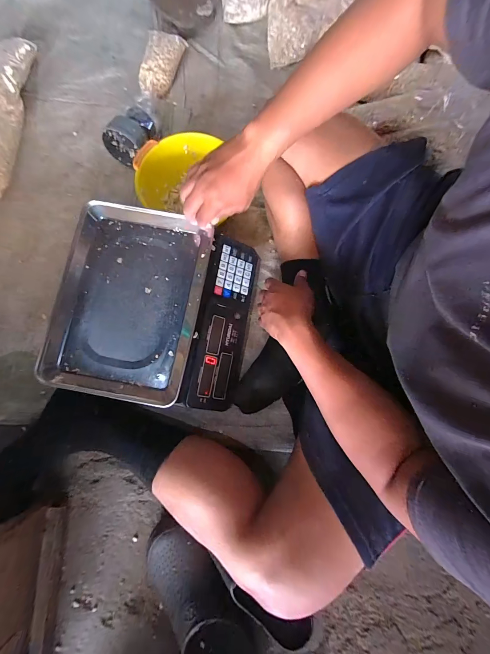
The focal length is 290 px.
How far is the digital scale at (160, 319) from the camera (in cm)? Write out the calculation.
Endpoints: (58, 290), (248, 328)
Physical size: about 35.9 cm
Size in the image = sqrt((248 - 58)^2 + (328 - 290)^2) = 194 px
Distance from the camera = focal length * physical size / size in the image = 290 * 35.9 / 194 = 53.7 cm
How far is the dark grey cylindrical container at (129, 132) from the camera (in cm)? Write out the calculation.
Endpoints: (146, 111), (111, 156)
Physical size: about 12.8 cm
Size in the image = sqrt((146 - 111)^2 + (156 - 111)^2) = 57 px
Distance from the camera = focal length * physical size / size in the image = 290 * 12.8 / 57 = 65.1 cm
